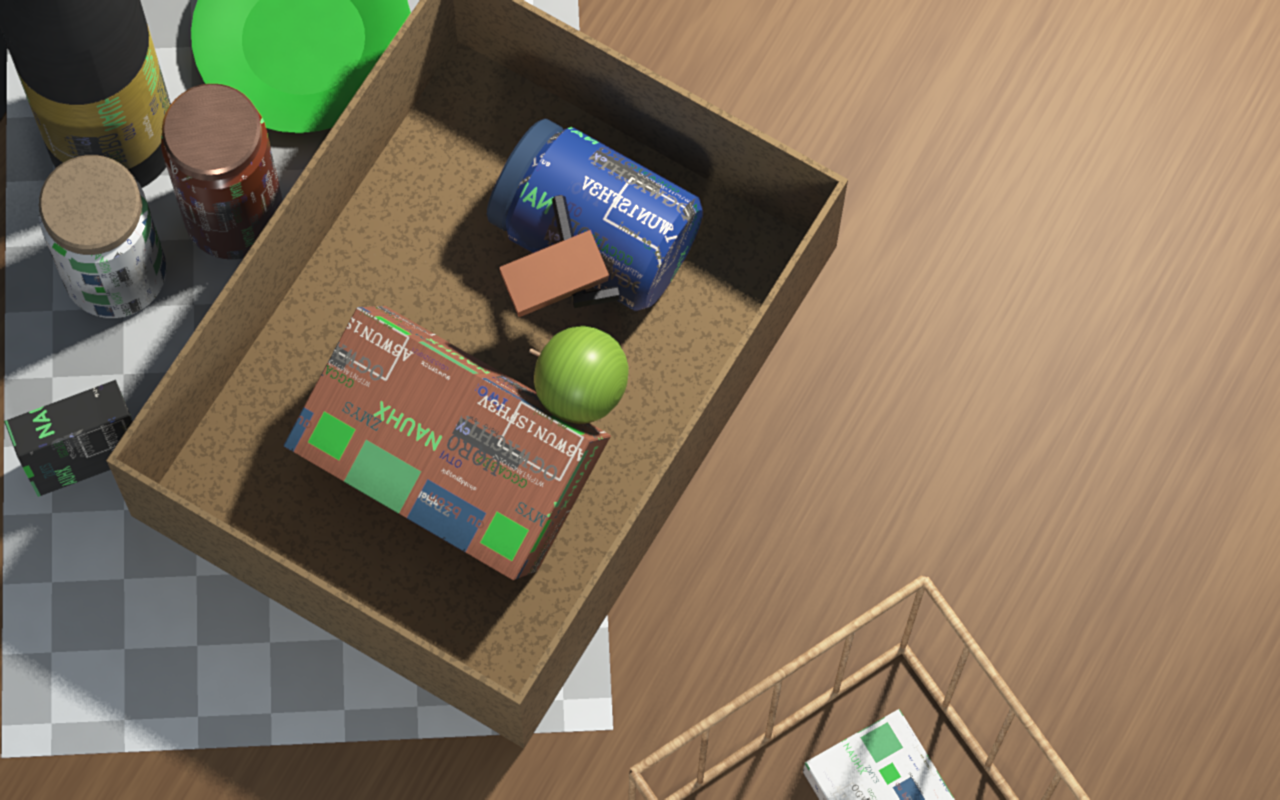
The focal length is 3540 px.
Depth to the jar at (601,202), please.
about 7.5 ft
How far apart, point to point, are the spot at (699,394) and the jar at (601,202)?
about 0.5 ft
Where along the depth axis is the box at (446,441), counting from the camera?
about 7.3 ft
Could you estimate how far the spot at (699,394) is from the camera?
about 7.6 ft
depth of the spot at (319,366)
about 7.7 ft
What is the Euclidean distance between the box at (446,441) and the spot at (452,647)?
about 0.5 ft
